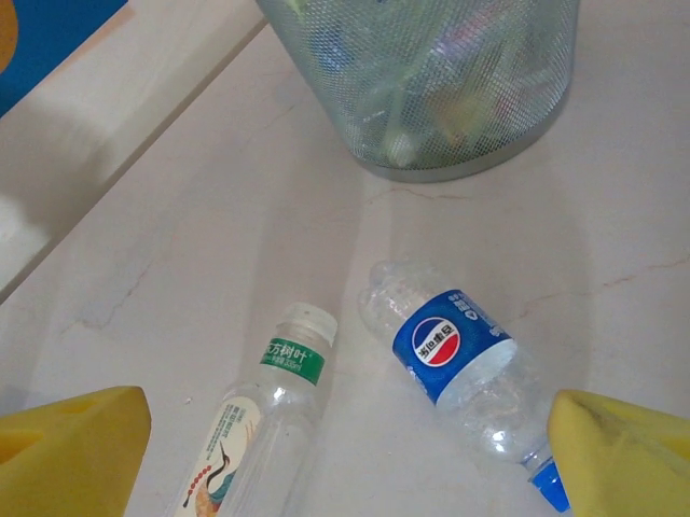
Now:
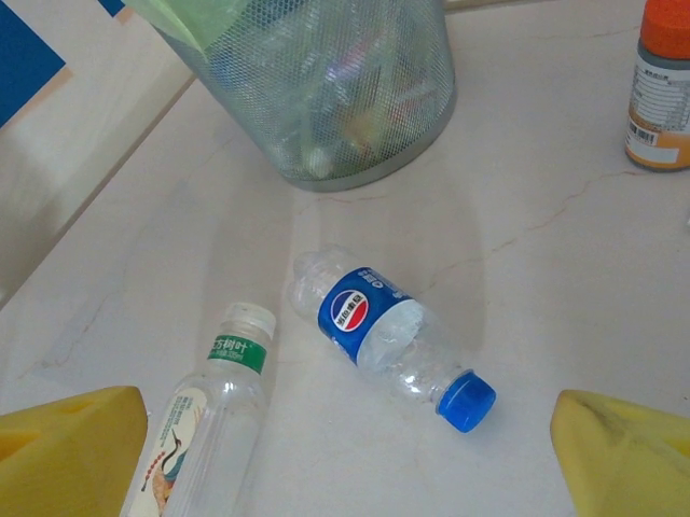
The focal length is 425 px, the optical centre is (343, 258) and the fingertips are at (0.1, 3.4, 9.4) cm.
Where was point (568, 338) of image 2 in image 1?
out of view
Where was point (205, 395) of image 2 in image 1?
[259, 409]
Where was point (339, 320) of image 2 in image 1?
[421, 351]
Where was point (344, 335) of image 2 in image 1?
[426, 369]
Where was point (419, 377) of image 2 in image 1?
[511, 436]
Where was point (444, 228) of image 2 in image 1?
[544, 249]
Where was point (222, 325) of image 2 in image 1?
[279, 326]
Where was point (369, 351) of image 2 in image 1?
[454, 394]
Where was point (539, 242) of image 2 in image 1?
[665, 286]
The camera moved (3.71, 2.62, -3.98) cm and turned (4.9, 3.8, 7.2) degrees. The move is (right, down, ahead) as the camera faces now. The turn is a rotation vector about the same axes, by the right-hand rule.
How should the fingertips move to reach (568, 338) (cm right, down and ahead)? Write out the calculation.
Same point in image 1: out of view, so can't triangulate
Depth by eye ≈ 25.7 cm
Right of the camera ≈ 13.8 cm
Down from the camera ≈ 4.9 cm
From the fingertips = (right, down, depth) - fingertips = (13.8, 4.9, 25.7) - (0.1, 3.4, 9.4) = (13.7, 1.5, 16.3) cm
Between the fingers? no
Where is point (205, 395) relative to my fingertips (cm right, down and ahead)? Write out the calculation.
Same point in image 1: (259, 409)
Lens distortion: small
Corrected for the turn = (259, 409) rotated by (-4.9, -3.8, -7.2) degrees = (249, 466)
Disparity in y = 466 - 395 = 71 px
Pixels from centre = 466 - 258 = 208 px
Depth = (focal length · move down - pixels from centre · move ahead) / disparity = (425 · 2.62 - 208 · (-3.98)) / 71 = (1113.5 - (-827.84)) / 71 = 1941.34 / 71 = 27.3 cm
Right of the camera = (x - centre x) · depth / focal length = (205 - 343) · 27.3 / 425 = -8.9 cm
Down from the camera = (y - centre y) · depth / focal length = (395 - 258) · 27.3 / 425 = 8.8 cm
From the fingertips = (right, down, depth) - fingertips = (-8.9, 8.8, 27.3) - (0.1, 3.4, 9.4) = (-9.0, 5.4, 17.9) cm
Between the fingers? no
